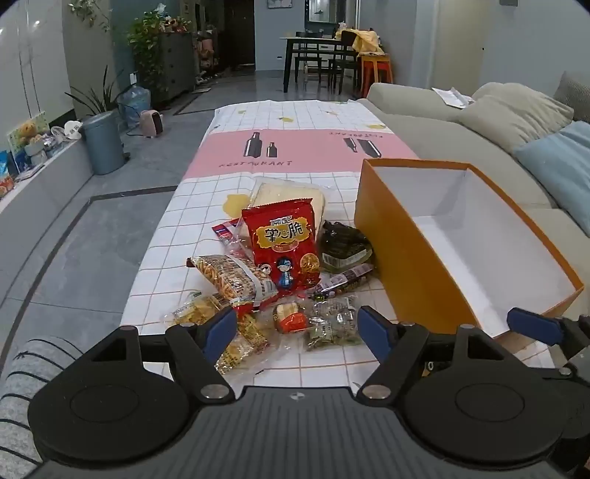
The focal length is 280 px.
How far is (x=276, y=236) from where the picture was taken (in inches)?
12.92

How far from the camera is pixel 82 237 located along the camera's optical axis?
1036 mm

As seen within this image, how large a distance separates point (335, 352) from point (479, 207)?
0.335 meters

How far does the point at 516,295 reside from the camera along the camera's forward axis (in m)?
0.306

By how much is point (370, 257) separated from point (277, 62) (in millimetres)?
5293

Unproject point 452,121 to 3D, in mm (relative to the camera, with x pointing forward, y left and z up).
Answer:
(1034, -722, 589)

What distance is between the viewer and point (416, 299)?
26.4cm

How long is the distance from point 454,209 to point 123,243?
3.837 feet

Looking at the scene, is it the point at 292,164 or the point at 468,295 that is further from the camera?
the point at 292,164

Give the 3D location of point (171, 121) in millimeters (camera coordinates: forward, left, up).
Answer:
(2287, 1226, 1238)

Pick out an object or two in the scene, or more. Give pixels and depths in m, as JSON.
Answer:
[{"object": "beige sofa", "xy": [442, 138], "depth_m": 0.798}, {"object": "red bag", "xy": [282, 245], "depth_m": 0.328}, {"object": "dark seaweed pack", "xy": [345, 245], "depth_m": 0.381}, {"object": "noodle-snack bag", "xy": [229, 275], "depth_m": 0.282}, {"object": "checked tablecloth", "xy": [295, 155], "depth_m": 0.634}, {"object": "orange box", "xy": [398, 258], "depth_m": 0.296}]

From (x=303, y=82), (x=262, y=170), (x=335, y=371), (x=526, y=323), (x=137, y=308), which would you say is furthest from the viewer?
(x=303, y=82)

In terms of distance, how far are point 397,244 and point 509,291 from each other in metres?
0.223

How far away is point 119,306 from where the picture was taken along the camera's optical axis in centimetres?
77.6

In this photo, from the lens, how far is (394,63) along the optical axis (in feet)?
7.940

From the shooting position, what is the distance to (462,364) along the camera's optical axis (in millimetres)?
64

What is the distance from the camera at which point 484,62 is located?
1.199 m

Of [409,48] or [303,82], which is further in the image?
[303,82]
